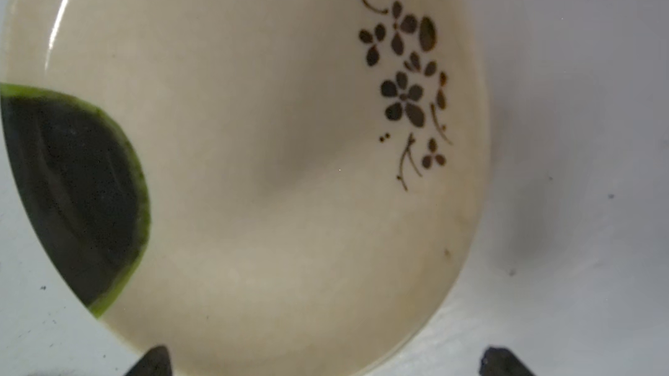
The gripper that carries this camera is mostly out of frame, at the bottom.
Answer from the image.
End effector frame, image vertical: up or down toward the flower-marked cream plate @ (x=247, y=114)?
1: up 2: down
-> 1: up
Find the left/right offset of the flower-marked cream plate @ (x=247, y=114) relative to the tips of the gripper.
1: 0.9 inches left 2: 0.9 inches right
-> 1: 0.9 inches left
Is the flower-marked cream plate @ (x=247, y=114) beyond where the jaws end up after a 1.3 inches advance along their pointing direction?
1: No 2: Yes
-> 2: Yes
